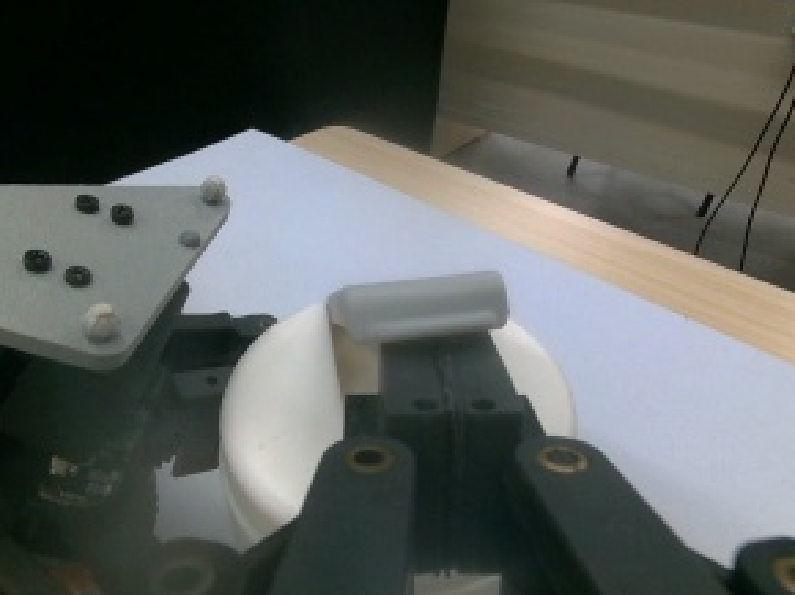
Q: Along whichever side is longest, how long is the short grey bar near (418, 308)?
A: Around 2.8cm, longest side.
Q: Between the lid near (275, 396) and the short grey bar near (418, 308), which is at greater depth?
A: The lid is farther.
